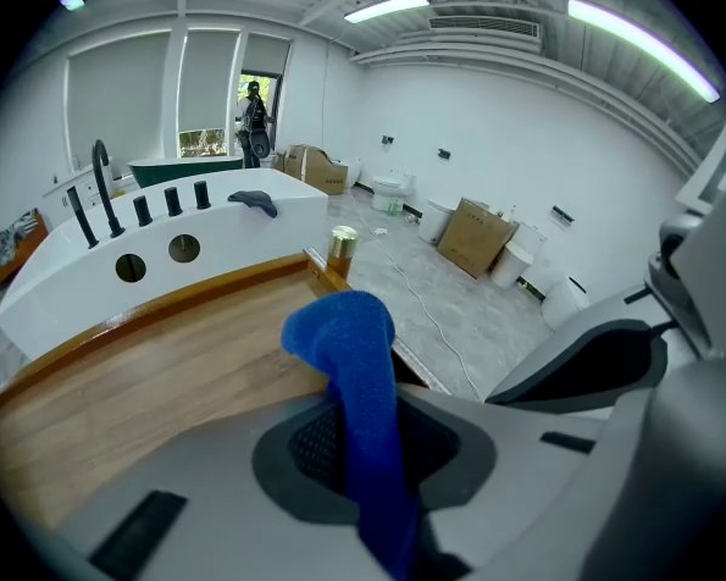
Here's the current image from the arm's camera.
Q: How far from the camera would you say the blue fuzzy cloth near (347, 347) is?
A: 0.086 m
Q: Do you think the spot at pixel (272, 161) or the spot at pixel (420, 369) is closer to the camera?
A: The spot at pixel (420, 369)
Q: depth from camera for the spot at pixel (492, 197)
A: 2.066 m
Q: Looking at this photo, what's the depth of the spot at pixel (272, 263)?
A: 0.166 m
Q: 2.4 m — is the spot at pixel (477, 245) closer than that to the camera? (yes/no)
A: Yes
